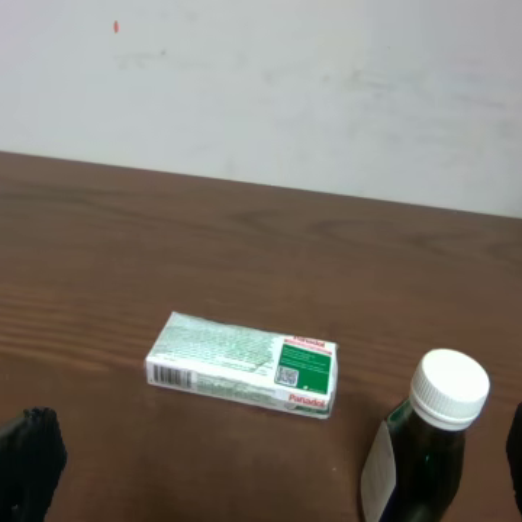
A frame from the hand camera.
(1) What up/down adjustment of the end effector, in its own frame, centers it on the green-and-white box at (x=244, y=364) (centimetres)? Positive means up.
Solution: -12
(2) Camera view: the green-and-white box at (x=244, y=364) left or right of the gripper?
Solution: left
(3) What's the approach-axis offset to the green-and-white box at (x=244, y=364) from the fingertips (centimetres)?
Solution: 17
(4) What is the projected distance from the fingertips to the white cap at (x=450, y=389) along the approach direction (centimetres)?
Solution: 8
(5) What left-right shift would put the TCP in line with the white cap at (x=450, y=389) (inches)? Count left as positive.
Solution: -3
